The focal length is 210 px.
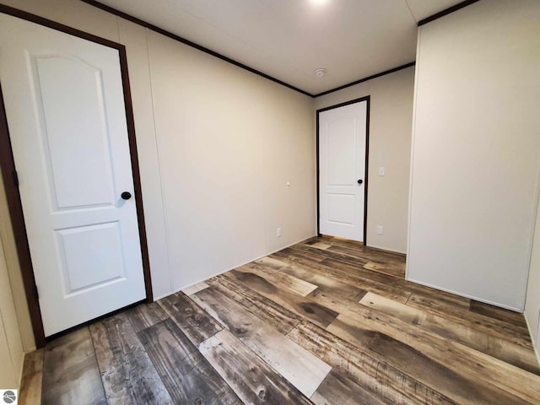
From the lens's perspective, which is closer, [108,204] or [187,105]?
[108,204]

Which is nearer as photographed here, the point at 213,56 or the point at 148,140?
the point at 148,140

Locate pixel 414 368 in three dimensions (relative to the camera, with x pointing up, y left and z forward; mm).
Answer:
(-933, -814, 1201)

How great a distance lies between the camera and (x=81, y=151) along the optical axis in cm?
154

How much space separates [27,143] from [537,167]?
3.44 m

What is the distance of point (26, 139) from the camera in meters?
1.35

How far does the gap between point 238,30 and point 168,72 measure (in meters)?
0.72

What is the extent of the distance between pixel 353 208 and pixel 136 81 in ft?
10.0

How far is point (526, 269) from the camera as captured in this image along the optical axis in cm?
159

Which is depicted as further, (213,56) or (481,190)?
(213,56)

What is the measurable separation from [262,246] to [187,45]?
2374mm

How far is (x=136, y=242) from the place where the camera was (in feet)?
5.93

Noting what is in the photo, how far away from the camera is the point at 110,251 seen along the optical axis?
1693 millimetres

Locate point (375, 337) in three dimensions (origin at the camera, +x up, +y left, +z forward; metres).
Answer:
(-0.91, -0.71, 1.43)

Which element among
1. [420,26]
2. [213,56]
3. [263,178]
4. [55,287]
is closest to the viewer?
[55,287]

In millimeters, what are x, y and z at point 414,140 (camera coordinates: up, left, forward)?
(576, -1343, 1982)

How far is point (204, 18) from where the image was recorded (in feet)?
5.65

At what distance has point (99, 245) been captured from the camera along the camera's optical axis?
1.64 meters

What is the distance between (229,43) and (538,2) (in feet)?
7.52

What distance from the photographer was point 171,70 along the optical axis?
76.0 inches

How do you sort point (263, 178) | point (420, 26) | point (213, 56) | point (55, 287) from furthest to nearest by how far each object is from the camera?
point (263, 178) > point (213, 56) > point (420, 26) > point (55, 287)

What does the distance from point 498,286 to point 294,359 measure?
174 centimetres

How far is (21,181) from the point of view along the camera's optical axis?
4.43 ft
